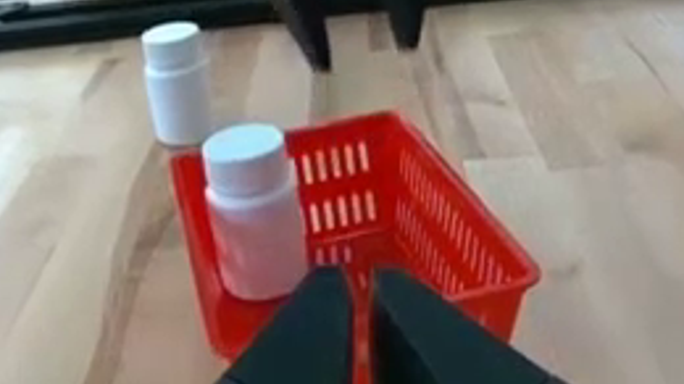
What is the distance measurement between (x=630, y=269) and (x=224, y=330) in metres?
0.19

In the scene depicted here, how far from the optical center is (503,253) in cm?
31.7

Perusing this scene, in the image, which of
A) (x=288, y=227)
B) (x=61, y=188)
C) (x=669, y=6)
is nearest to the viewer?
(x=288, y=227)

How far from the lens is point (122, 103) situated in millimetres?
621

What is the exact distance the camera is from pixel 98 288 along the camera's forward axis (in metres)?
0.42

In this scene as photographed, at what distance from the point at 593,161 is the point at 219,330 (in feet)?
0.84

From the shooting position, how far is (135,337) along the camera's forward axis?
38.9cm

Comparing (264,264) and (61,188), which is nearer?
(264,264)

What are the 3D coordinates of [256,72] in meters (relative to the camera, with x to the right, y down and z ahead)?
(-0.067, -0.092, 0.647)

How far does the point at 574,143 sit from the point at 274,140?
0.680 feet

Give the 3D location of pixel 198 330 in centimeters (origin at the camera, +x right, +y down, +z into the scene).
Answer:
(-6.7, 6.4, 39.4)

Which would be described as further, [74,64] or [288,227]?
[74,64]

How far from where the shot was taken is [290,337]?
0.08 m

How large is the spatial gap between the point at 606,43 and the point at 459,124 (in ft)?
0.53

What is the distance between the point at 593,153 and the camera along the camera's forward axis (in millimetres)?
485

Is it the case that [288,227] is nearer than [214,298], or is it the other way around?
[214,298]

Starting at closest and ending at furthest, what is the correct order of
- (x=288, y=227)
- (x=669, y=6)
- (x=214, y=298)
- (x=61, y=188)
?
(x=214, y=298), (x=288, y=227), (x=61, y=188), (x=669, y=6)

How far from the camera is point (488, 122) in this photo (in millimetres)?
532

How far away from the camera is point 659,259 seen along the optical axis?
0.40 m

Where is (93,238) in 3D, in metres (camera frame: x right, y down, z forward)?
(-0.139, 0.025, 0.465)

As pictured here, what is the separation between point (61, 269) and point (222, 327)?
164mm

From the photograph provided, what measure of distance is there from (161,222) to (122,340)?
0.329 ft

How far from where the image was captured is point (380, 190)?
42.6 centimetres
